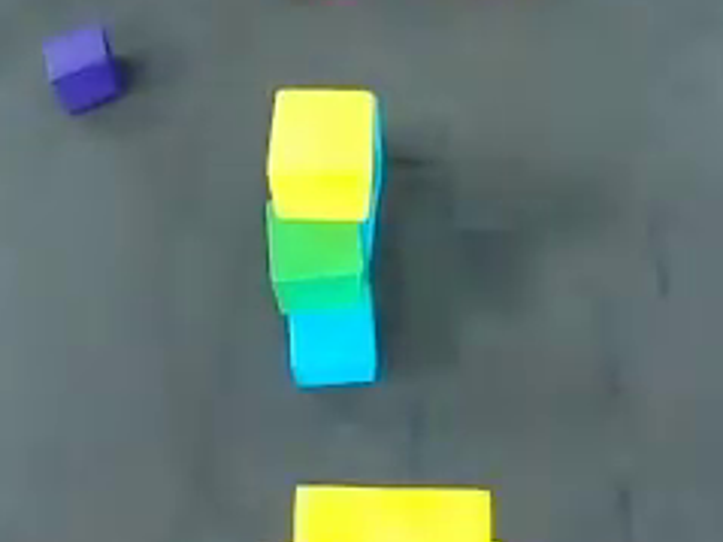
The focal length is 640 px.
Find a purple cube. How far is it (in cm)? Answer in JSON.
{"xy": [80, 65], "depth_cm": 25.6}
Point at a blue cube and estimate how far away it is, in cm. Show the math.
Pixel: (337, 352)
Edges: (292, 346), (373, 338)
Span in pixels = sqrt((373 - 292)^2 + (346 - 338)^2) = 81 px
Real span: about 2.9 cm
Distance from the camera = focal length * real span / span in pixels = 640 * 2.9 / 81 = 22.9 cm
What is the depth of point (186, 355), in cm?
24.5
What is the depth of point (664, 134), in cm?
30.6
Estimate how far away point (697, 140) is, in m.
0.31
